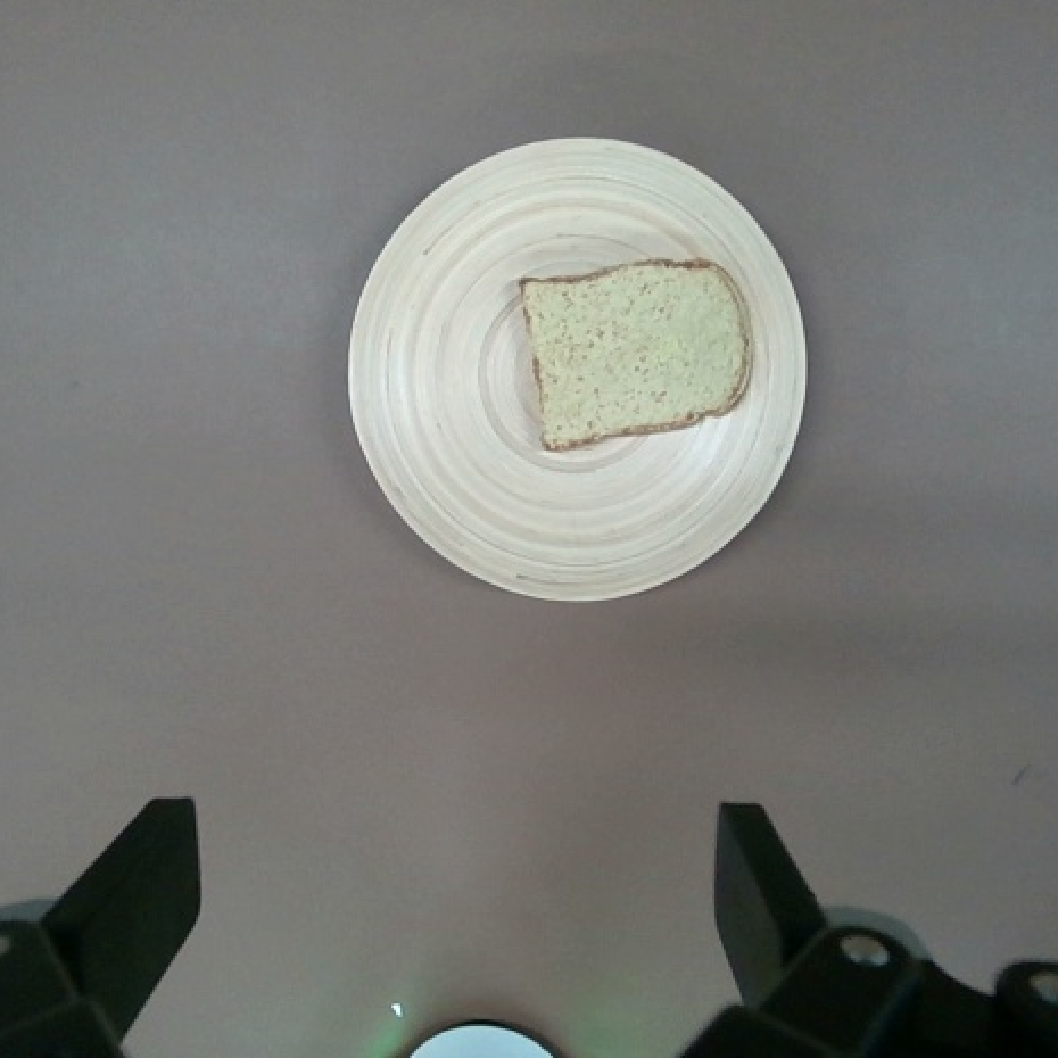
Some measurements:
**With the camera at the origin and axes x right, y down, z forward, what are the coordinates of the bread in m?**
(0.084, -0.117, 0.589)

